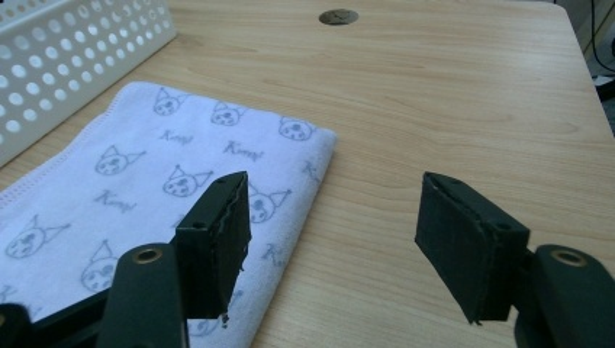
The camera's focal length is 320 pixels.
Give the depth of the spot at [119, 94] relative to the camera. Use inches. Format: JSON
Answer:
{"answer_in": 9.3}
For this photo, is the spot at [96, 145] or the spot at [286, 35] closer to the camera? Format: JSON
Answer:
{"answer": "spot at [96, 145]"}
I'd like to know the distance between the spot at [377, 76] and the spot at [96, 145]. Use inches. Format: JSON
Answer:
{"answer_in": 9.2}
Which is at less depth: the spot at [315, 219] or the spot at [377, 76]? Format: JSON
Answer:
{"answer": "spot at [315, 219]"}
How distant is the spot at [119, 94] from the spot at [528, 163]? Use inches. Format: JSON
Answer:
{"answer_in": 11.6}
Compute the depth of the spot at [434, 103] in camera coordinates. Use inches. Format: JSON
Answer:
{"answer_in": 10.1}
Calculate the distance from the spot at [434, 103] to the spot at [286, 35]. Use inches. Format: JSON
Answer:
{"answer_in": 7.7}
